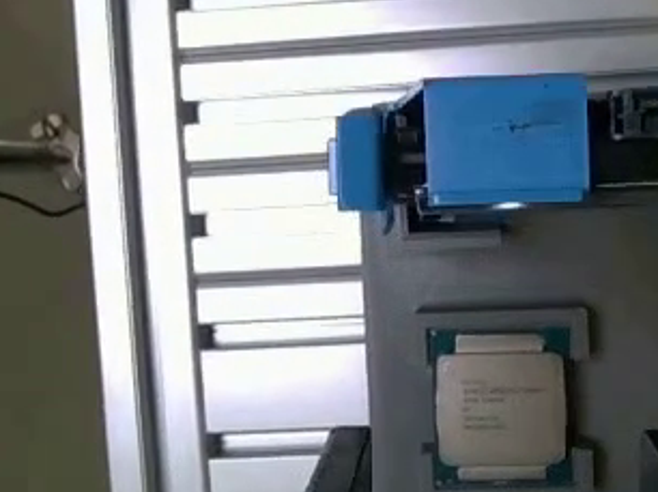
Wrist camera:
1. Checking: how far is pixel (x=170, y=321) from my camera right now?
12.3 inches.
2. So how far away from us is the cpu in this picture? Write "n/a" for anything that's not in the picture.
10.7 inches.
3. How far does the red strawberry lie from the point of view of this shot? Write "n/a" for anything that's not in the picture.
n/a
